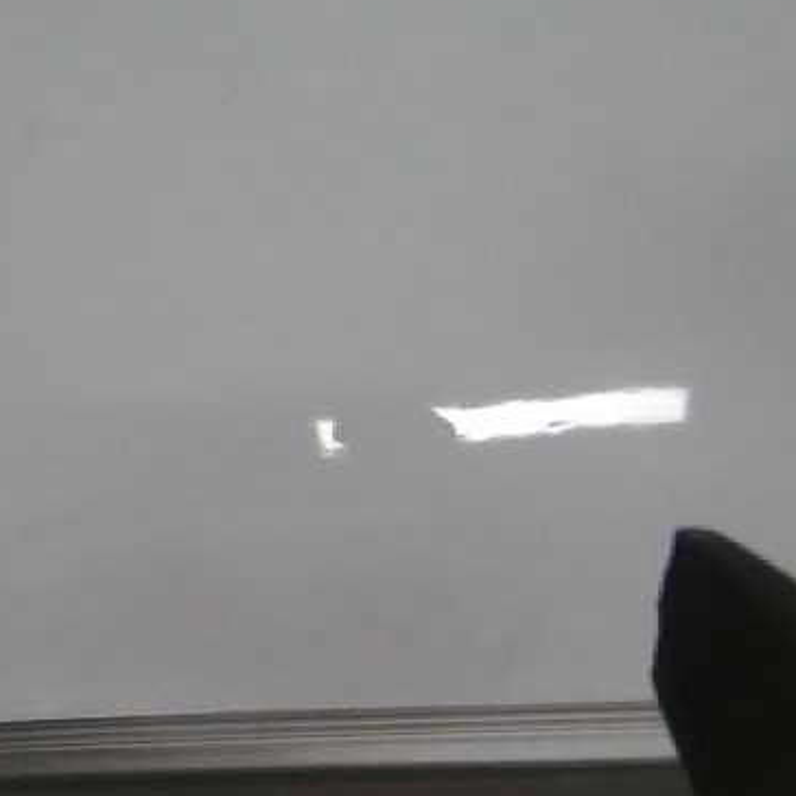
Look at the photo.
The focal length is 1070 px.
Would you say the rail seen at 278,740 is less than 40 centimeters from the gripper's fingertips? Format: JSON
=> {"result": true}
